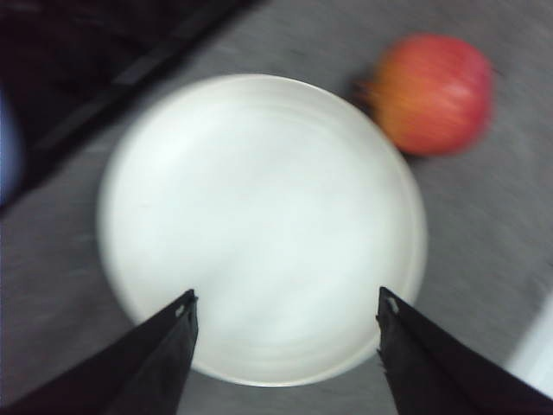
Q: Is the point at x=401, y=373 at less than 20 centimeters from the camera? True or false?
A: true
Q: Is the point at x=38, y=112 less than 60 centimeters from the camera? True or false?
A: true
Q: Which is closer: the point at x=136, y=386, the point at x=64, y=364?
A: the point at x=136, y=386
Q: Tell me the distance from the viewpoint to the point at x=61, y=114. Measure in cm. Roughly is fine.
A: ~26 centimeters
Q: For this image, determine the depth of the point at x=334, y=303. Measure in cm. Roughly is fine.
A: ~27 centimeters
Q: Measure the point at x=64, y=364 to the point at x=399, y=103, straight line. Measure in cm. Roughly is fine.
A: ~27 centimeters
